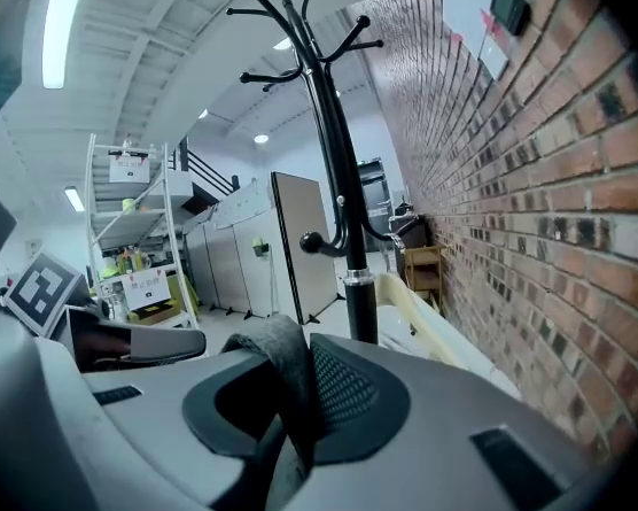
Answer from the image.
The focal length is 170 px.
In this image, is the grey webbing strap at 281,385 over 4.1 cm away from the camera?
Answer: Yes
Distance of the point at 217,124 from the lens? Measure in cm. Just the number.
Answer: 399
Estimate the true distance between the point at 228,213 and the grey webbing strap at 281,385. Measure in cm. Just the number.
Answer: 243
